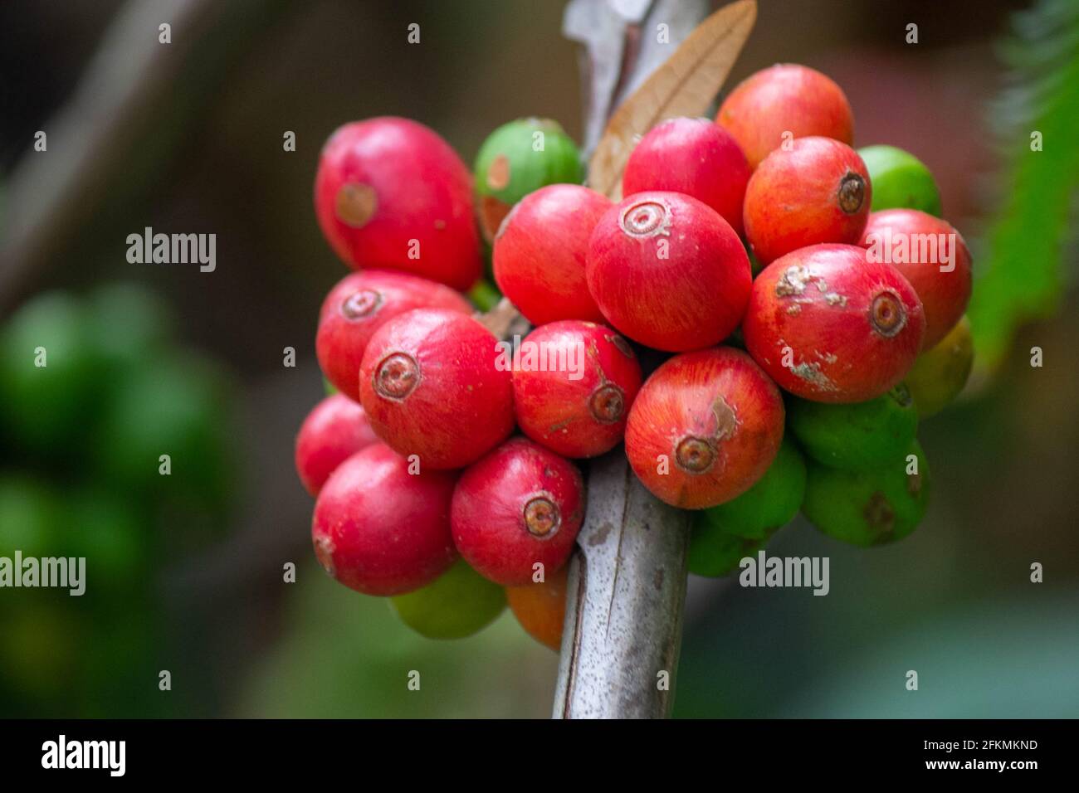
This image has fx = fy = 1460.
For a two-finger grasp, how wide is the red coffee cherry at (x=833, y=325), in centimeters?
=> Probably around 1.5 centimeters.
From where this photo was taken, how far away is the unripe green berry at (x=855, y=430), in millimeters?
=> About 130 millimeters.
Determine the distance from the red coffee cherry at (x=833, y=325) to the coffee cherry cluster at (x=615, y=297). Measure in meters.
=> Just about 0.018 meters.
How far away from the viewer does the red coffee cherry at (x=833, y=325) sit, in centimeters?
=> 12.1 centimeters, roughly.
